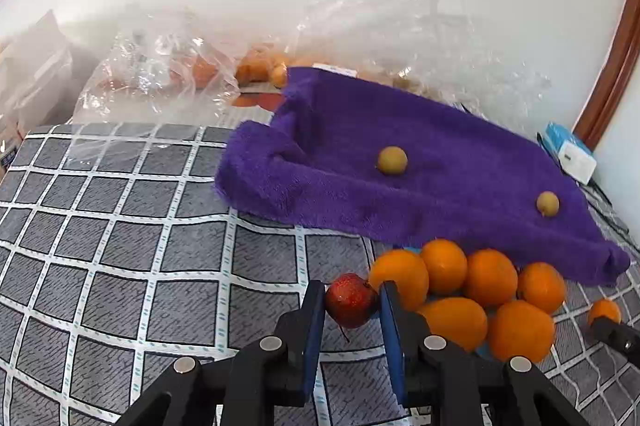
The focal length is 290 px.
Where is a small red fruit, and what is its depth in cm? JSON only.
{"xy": [349, 297], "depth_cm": 10.8}
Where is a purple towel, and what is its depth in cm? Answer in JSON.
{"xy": [472, 180], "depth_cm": 26.5}
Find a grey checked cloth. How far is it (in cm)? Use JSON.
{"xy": [119, 266], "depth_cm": 11.7}
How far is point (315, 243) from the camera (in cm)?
16.7
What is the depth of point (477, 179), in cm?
27.0
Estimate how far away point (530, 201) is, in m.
0.275
